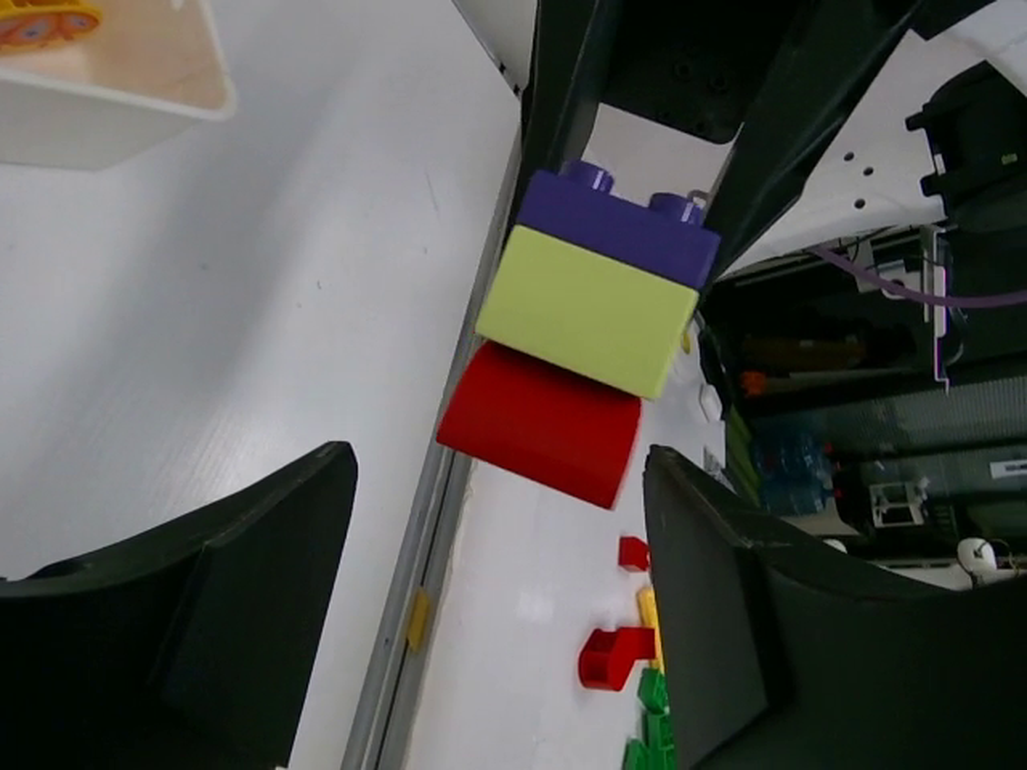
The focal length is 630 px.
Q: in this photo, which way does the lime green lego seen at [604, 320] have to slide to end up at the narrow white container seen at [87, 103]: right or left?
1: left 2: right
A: 1
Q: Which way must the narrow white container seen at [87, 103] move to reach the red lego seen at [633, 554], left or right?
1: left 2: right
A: 2
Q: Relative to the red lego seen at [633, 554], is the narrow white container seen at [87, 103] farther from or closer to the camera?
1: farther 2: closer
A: 2
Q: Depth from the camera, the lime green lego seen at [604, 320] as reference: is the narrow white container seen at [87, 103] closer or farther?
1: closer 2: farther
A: 2
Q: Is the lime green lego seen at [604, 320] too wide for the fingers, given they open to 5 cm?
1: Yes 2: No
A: 2
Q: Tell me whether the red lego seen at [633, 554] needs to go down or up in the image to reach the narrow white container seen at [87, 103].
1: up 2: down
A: 1
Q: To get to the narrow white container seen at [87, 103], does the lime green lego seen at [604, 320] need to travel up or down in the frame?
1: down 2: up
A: 2
